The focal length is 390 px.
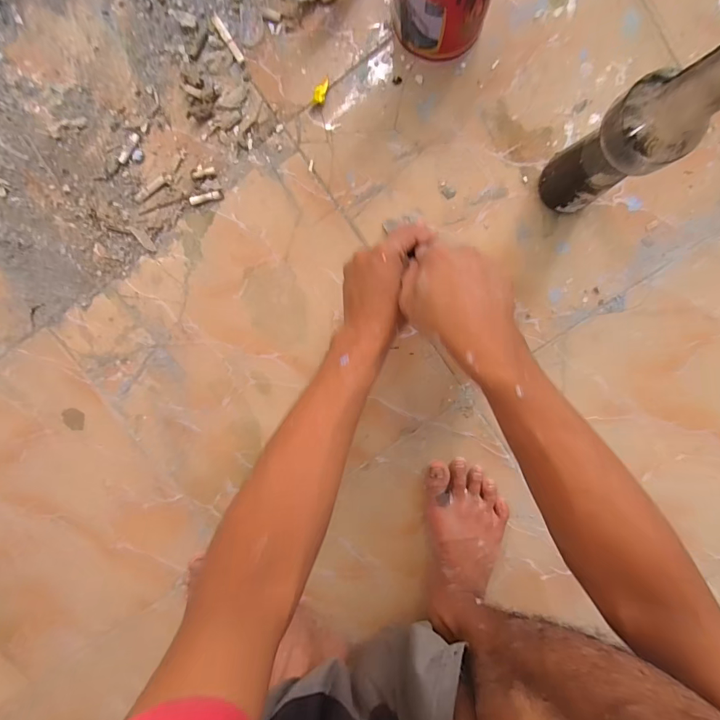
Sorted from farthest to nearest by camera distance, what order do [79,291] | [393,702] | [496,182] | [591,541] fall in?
[79,291] → [496,182] → [393,702] → [591,541]

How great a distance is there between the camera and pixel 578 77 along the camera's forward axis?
1.451 feet

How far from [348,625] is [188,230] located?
592 mm

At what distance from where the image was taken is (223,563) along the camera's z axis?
27.4 cm

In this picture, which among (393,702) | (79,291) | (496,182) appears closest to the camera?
(393,702)

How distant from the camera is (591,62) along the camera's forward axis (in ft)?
1.443

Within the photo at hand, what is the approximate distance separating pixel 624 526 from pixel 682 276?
1.133 ft

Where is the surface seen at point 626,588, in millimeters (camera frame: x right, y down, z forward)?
(203, 174, 282)

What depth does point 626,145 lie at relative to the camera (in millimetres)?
302

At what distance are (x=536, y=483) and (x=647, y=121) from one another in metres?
0.291

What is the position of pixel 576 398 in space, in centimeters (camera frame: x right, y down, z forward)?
(27.7, 4.9, 48.1)

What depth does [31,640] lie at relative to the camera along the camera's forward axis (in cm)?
61.3

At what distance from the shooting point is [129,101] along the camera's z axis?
1.583 feet

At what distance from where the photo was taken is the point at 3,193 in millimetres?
509

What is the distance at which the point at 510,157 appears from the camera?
46.0 cm

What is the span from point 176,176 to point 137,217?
0.072 meters

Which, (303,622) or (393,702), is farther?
(303,622)

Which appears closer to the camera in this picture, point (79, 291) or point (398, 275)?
point (398, 275)

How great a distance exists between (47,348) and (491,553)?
0.648 metres

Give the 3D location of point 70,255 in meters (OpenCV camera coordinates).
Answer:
(-0.370, -0.134, 0.514)

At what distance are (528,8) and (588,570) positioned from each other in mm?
581

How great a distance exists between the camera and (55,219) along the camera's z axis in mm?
510

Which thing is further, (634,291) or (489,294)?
(634,291)
